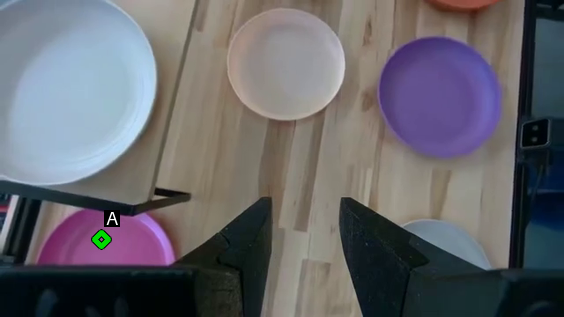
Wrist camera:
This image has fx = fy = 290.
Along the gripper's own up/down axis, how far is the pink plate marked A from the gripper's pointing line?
Down 198mm
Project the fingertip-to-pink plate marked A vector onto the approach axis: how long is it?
260mm
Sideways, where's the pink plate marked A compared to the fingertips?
Left 283mm
